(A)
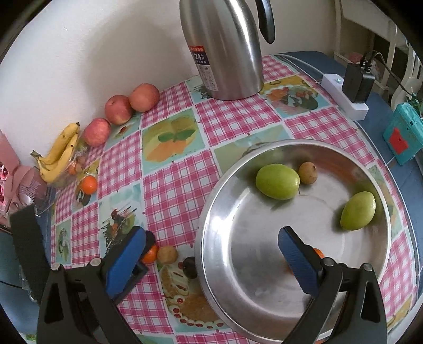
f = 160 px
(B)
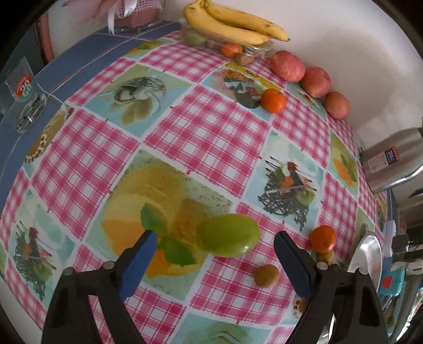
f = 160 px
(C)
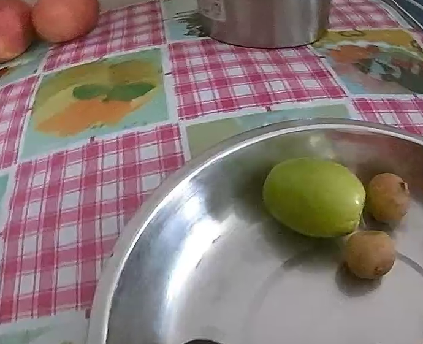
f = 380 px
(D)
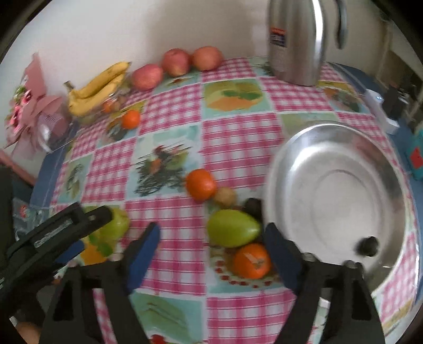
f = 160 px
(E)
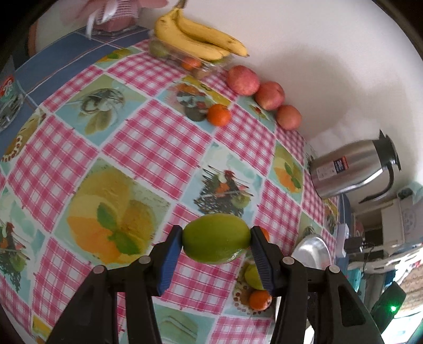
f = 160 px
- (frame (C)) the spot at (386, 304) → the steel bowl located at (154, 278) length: 4 inches
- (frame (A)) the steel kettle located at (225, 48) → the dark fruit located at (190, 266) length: 12 inches
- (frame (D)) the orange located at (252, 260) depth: 5 inches
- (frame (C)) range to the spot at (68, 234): 8 inches
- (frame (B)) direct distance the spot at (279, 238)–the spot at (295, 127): 8 inches
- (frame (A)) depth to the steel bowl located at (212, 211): 7 inches
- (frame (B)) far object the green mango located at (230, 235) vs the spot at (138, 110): The spot at (138, 110)
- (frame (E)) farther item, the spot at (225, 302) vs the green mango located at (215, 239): The spot at (225, 302)
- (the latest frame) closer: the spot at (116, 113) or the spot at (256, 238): The spot at (256, 238)
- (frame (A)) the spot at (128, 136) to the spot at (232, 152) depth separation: 3 inches
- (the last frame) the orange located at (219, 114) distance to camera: 9 inches
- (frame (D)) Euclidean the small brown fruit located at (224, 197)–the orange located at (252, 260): 3 inches
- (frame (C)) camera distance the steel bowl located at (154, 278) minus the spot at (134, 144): -3 inches
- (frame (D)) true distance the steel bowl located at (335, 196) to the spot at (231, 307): 7 inches
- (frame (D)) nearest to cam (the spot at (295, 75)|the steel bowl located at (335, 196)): The steel bowl located at (335, 196)
